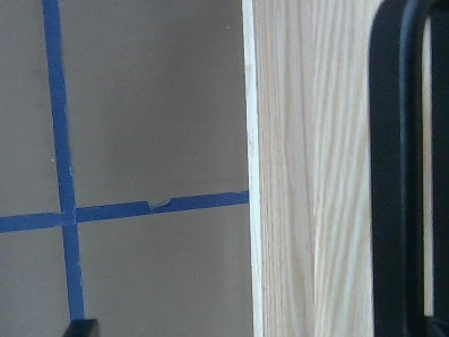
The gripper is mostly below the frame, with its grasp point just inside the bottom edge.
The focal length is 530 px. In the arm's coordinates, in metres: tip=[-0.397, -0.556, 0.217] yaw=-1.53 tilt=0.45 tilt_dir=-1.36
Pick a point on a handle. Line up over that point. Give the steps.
Handle: pixel (391, 221)
Spot straight below the gripper: (102, 225)
Offset right in the picture ≈ 0.024 m
Offset up in the picture ≈ 0.036 m
Picture right, in the arm's axes = (cos(yaw), sin(yaw)) = (cos(-1.53), sin(-1.53)) = (0.041, -0.999)
Picture up, in the arm's axes = (-sin(yaw), cos(yaw)) = (0.999, 0.041)
Move = offset right · picture right + offset up · picture up = 0.024 · (0.041, -0.999) + 0.036 · (0.999, 0.041) = (0.037, -0.022) m
New position = tip + move = (-0.397, -0.556) + (0.037, -0.022) = (-0.360, -0.578) m
Length of the move = √(0.037² + (-0.022)²) = 0.043 m
Lined up before moving (within 0.02 m)? 0.043 ≥ 0.02, so no
